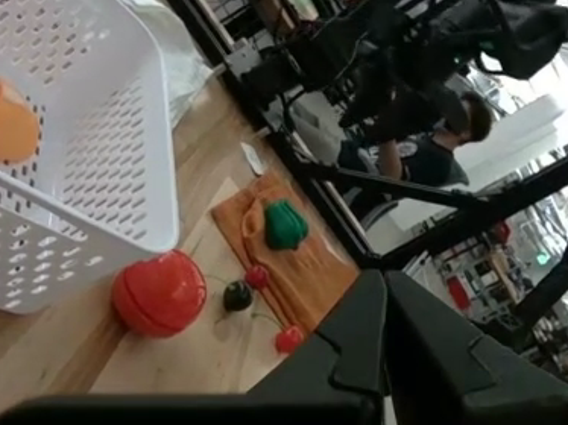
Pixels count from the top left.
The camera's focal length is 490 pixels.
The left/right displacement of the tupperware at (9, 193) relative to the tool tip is 131mm to the left.
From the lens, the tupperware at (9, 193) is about 174mm away.
